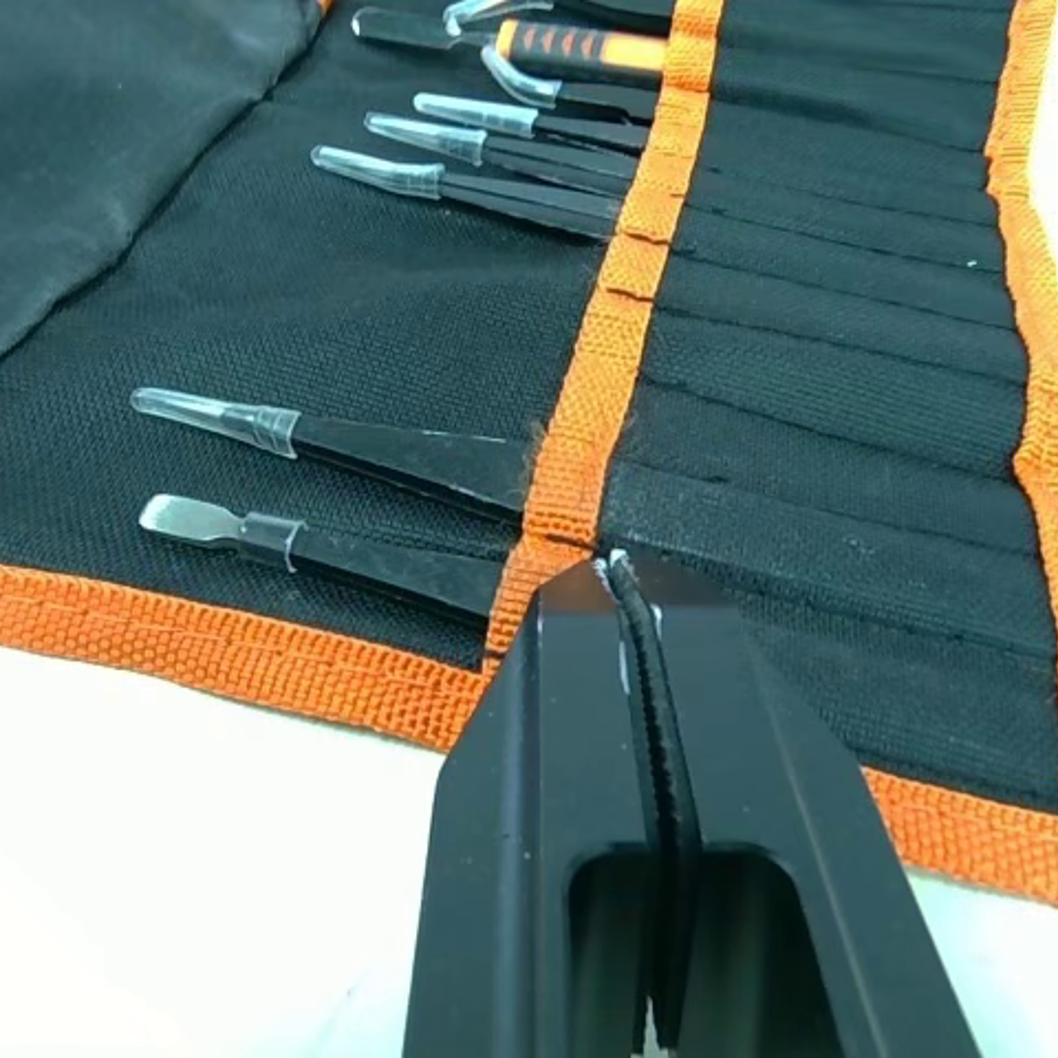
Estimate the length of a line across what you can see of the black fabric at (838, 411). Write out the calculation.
Actual size ≈ 5.6 cm
Opposite edges: (627, 428), (1023, 398)
Size in the image = √((1023 − 627)² + (428 − 398)²) = 397 px
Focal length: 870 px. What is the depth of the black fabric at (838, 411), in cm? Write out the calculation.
Depth = focal length × actual size / size in the image = 870 × 5.6 / 397 = 12.3 cm
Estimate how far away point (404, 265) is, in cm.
13.4
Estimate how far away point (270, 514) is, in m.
0.11
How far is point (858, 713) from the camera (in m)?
0.10
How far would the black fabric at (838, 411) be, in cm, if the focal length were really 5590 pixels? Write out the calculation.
Depth = focal length × actual size / size in the image = 5590 × 5.6 / 397 = 78.9 cm
